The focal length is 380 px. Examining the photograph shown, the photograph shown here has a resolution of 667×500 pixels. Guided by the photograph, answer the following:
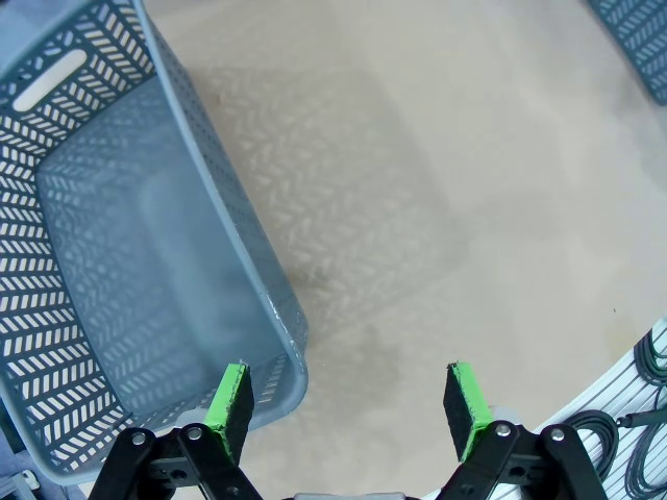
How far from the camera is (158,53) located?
18.1 cm

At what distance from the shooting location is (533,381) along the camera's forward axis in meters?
0.29

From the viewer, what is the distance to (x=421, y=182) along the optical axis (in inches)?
11.78

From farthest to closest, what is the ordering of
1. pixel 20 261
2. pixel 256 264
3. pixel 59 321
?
pixel 59 321 → pixel 20 261 → pixel 256 264

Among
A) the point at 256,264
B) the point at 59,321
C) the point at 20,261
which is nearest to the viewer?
the point at 256,264

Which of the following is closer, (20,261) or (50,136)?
(20,261)

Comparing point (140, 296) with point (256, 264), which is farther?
point (140, 296)

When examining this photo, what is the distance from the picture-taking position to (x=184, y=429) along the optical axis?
91 mm

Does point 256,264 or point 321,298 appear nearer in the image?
point 256,264

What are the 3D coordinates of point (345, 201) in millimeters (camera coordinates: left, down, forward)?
(-10, -39, 301)

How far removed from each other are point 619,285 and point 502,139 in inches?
7.27

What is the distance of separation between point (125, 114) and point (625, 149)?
0.50 m

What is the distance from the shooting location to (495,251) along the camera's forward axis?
0.970 ft

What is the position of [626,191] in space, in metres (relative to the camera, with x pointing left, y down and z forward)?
(-0.293, -0.059, 0.292)

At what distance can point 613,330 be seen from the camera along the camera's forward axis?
28.9 centimetres

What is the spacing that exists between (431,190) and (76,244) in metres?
0.33

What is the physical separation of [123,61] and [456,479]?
0.36m

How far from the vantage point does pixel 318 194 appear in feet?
0.99

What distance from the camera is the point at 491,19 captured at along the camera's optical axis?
30.1 centimetres

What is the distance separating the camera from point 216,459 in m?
0.08

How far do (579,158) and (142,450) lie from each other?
38.0 cm

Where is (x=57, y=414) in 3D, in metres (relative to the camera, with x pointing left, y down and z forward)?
(0.215, 0.128, 0.219)

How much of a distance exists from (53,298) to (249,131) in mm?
236
